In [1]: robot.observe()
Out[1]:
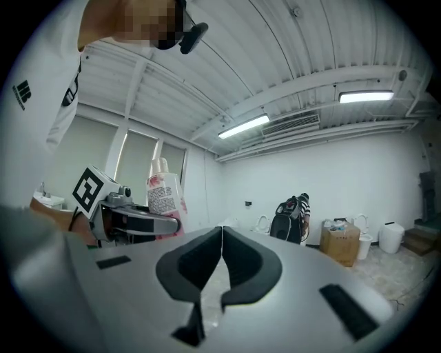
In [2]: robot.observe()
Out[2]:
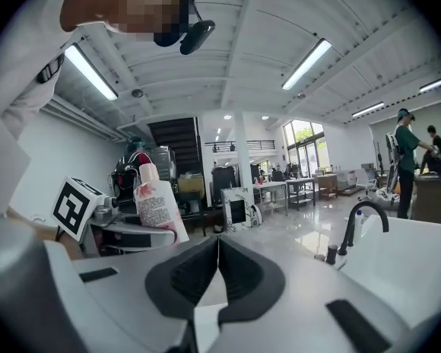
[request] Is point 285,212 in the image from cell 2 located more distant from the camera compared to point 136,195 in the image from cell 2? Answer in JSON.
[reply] {"result": true}
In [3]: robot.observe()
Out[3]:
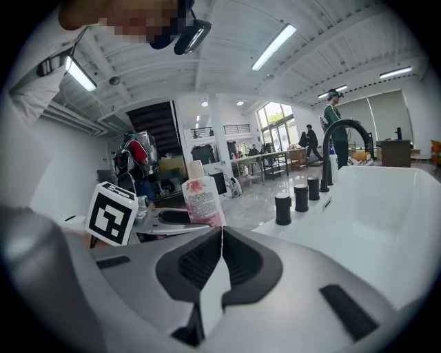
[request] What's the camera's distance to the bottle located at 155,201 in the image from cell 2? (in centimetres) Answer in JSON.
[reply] {"result_cm": 16}
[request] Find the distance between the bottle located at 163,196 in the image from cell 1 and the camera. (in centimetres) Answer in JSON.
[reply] {"result_cm": 16}
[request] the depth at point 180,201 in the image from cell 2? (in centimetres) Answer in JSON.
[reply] {"result_cm": 202}
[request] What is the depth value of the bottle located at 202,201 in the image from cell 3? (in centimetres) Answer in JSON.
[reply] {"result_cm": 18}
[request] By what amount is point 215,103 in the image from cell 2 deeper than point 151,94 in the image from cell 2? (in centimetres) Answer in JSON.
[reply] {"result_cm": 68}
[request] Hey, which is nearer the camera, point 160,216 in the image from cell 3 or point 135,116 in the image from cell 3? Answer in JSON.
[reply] {"result": "point 160,216 in the image from cell 3"}
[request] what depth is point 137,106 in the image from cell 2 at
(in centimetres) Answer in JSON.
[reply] {"result_cm": 214}
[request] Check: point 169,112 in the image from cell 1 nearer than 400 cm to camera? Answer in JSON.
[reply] {"result": true}
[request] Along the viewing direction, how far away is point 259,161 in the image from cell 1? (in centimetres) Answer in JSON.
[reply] {"result_cm": 318}
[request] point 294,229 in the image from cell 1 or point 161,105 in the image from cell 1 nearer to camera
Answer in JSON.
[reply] {"result": "point 294,229 in the image from cell 1"}
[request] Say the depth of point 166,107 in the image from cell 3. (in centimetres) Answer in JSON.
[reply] {"result_cm": 255}
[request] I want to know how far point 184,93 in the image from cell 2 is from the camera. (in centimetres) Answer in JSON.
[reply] {"result_cm": 217}
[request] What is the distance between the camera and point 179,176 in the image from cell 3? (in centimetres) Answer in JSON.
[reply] {"result_cm": 194}
